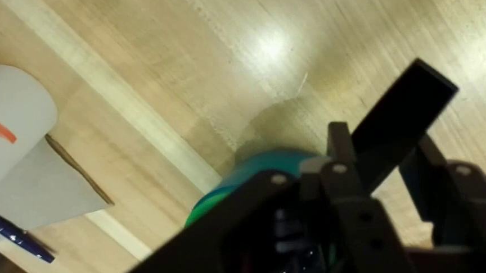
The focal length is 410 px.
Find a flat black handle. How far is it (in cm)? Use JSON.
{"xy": [415, 93], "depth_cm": 14.1}
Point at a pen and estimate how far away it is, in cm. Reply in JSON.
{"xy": [12, 232], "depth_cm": 40.8}
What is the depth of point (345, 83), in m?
0.231
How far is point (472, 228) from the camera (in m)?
0.099
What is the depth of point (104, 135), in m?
0.307
